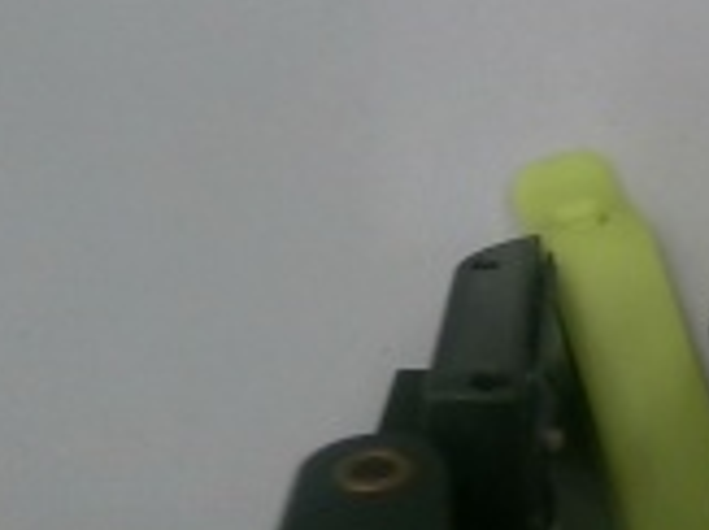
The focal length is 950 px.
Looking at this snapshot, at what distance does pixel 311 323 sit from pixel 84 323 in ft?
0.091

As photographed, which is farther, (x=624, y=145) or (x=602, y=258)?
(x=624, y=145)

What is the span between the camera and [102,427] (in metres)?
0.118

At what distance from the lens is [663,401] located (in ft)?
0.276

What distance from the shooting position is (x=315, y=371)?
11.6cm

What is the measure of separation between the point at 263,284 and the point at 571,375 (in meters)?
0.044

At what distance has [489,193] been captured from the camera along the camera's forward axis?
0.393ft

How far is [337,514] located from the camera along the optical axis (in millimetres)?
64

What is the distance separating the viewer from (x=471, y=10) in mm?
130

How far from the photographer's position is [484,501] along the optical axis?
7.0 cm

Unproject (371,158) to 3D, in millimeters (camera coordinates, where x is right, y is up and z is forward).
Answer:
(3, 14, 125)

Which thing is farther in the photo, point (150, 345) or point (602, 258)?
point (150, 345)

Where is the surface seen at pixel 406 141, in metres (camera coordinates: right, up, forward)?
(0.007, 0.016, 0.125)

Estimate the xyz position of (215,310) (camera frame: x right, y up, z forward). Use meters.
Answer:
(-0.016, -0.006, 0.121)

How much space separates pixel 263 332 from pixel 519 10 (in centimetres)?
5.6

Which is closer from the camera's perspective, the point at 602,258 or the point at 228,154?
the point at 602,258

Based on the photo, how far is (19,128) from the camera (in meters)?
0.135

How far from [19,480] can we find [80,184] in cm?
3.8

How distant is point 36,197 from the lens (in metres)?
0.131

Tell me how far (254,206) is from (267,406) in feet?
0.086
